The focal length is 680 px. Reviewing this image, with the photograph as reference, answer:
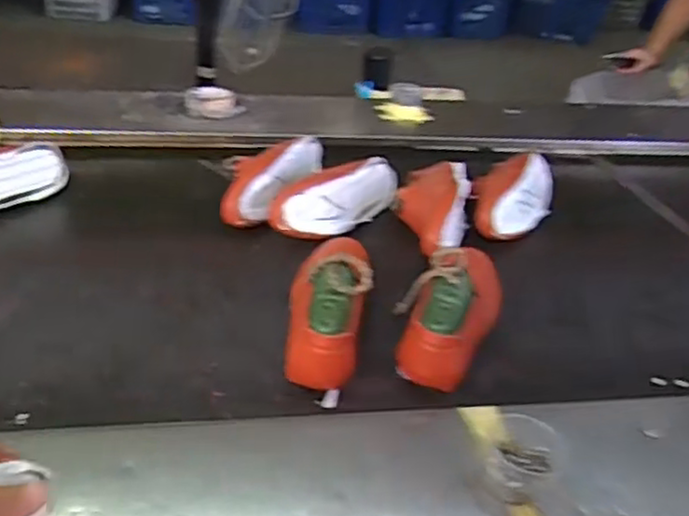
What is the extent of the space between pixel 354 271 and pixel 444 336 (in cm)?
11.3

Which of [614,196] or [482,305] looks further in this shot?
[614,196]

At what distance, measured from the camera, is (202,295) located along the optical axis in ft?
2.722

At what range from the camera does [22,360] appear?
0.692 metres

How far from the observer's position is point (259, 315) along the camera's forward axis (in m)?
0.788

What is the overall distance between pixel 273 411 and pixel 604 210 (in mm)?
725

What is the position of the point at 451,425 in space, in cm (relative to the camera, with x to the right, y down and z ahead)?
(9.7, 15.2, 62.7)

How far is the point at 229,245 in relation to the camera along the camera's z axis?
0.947 metres

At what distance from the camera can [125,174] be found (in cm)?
109.5

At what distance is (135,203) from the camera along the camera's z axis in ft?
3.382

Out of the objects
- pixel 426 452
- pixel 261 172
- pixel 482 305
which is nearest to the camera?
pixel 426 452

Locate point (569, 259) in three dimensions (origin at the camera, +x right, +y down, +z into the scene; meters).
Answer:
(0.333, 0.002, 1.035)

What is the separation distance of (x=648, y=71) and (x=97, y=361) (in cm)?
166.0

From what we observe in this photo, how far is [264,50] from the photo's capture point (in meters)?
1.316

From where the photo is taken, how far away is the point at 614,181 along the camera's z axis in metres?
1.280

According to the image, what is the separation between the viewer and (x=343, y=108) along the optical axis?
186.0cm

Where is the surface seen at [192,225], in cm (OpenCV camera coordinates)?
(-22.3, -4.7, 99.2)

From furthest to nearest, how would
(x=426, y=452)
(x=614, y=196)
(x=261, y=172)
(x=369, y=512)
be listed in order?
(x=614, y=196), (x=261, y=172), (x=426, y=452), (x=369, y=512)

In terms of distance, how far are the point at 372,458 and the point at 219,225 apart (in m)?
0.506

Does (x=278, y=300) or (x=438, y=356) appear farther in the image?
(x=278, y=300)

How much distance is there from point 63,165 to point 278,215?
354 mm

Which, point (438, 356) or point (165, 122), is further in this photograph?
point (165, 122)

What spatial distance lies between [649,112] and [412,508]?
1627mm
